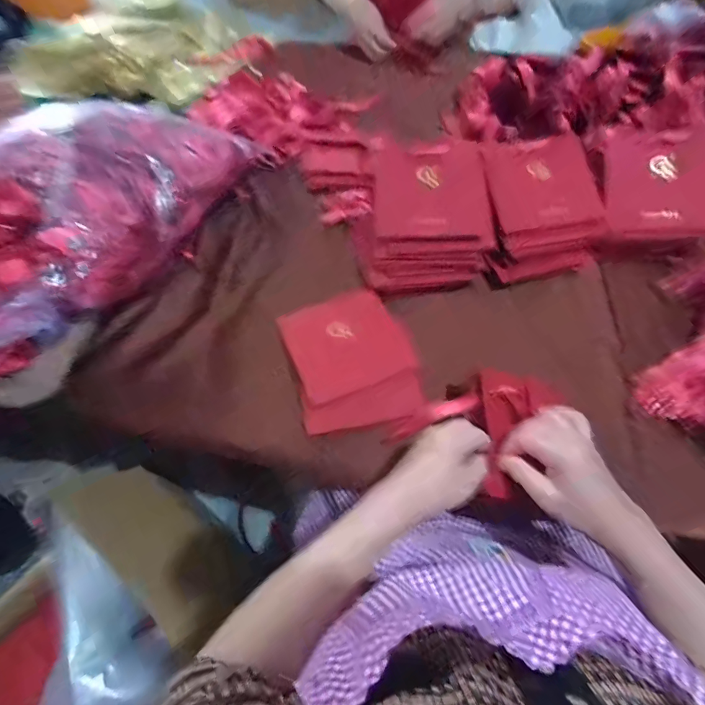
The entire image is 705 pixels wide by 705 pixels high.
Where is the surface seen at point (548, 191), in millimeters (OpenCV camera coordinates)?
(266, -218, 541)

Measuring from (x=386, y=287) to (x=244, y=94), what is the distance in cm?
48.7

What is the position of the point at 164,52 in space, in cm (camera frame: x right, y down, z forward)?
(-42.3, -67.7, 90.0)

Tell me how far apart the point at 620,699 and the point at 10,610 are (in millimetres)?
956

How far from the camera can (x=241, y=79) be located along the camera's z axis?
74.1cm

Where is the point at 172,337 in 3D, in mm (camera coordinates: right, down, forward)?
(-255, -22, 564)

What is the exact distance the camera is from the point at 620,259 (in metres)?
0.569

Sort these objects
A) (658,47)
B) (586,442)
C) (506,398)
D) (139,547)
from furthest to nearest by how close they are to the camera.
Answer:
(658,47) > (139,547) > (506,398) > (586,442)

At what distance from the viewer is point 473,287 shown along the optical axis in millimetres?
539

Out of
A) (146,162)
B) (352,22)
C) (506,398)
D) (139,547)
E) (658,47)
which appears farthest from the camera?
(658,47)

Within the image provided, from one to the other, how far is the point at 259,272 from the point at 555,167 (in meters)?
0.439

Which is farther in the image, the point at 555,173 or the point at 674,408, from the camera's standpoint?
the point at 555,173

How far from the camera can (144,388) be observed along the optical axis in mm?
531

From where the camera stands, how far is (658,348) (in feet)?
1.694

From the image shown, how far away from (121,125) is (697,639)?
2.661 ft

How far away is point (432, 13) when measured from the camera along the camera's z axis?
809mm

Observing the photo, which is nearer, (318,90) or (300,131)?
(300,131)

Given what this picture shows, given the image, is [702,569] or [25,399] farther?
[702,569]

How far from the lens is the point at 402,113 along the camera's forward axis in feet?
3.227

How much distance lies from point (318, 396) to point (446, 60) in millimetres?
831

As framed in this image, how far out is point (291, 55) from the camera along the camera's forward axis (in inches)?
38.95

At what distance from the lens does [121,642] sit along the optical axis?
478 millimetres

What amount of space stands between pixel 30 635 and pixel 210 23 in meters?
1.328
